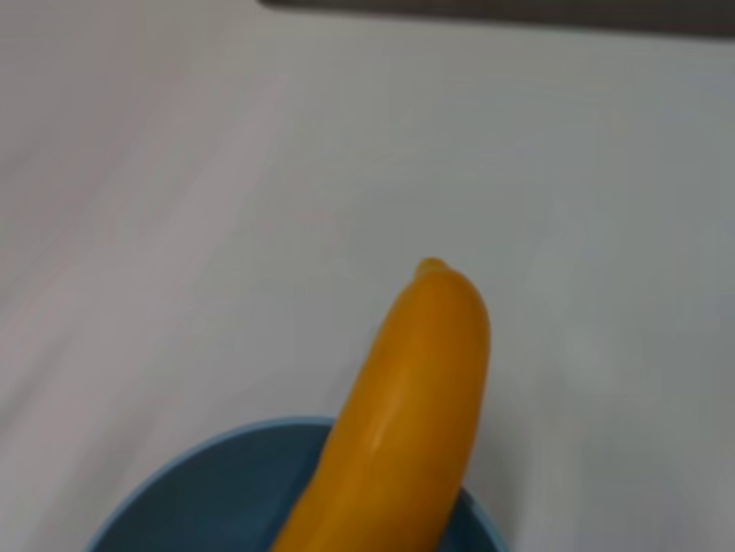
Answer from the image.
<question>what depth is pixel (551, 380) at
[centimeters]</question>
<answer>Roughly 30.6 centimeters.</answer>
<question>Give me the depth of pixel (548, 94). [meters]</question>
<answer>It's roughly 0.415 meters from the lens.</answer>
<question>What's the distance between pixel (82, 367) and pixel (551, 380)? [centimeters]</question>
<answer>approx 22.9 centimeters</answer>
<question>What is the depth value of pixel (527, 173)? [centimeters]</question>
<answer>Its depth is about 38.0 centimeters.</answer>
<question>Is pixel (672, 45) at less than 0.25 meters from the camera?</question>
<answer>Nope</answer>
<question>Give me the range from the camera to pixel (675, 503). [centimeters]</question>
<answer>Somewhere near 26.9 centimeters.</answer>
